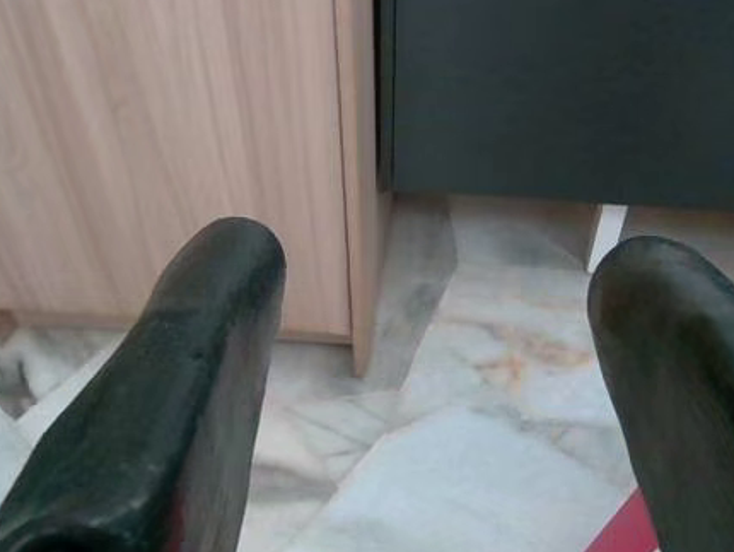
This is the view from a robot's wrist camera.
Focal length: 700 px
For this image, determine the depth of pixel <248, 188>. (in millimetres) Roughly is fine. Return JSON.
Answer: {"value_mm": 803}
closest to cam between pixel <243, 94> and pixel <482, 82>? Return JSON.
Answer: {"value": "pixel <243, 94>"}
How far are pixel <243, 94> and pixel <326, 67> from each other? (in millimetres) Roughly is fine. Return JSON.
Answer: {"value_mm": 97}
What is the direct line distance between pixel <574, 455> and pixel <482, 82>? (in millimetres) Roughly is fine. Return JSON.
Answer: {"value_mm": 504}
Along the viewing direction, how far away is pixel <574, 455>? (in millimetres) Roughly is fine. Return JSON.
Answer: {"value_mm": 920}
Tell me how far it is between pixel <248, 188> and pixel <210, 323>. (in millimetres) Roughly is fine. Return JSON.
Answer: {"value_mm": 746}
